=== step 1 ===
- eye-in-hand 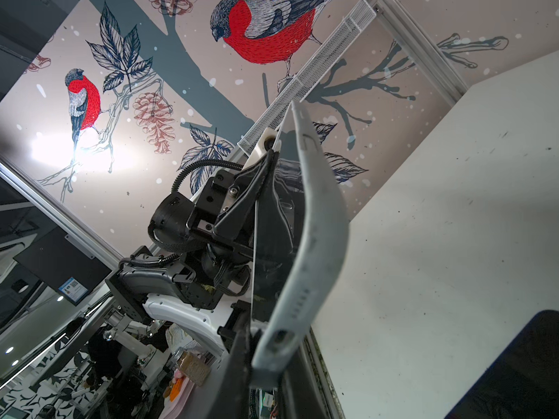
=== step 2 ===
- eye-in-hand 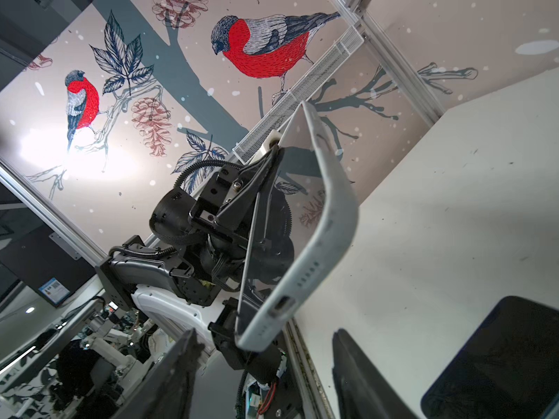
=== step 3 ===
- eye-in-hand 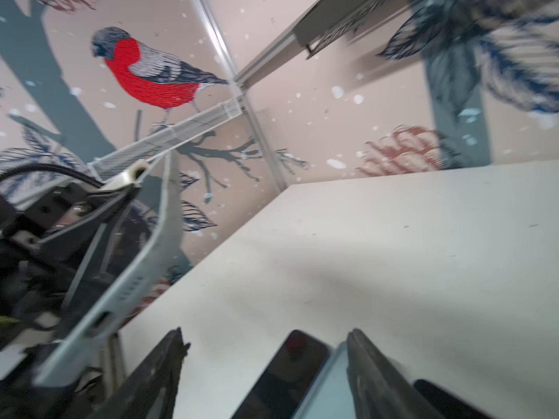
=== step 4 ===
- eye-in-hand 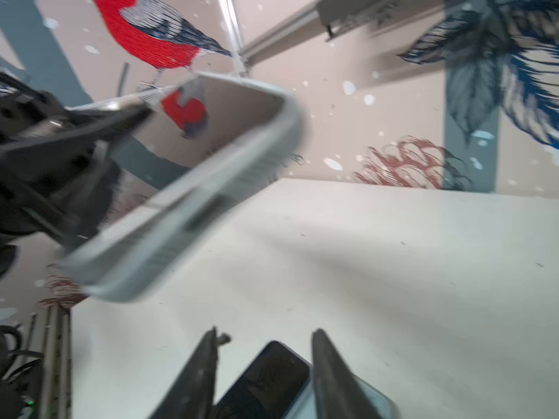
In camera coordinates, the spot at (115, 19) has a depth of fifty-five centimetres.
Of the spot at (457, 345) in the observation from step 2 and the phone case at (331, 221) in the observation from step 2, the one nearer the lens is the phone case at (331, 221) in the observation from step 2.
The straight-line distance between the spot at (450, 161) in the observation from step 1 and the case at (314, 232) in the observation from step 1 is fifty-eight centimetres.
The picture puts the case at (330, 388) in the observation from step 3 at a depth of twenty-seven centimetres.
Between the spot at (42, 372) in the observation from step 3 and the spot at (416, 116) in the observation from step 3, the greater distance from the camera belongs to the spot at (416, 116) in the observation from step 3.
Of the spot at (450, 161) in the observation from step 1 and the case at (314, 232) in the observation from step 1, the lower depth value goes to the case at (314, 232) in the observation from step 1.
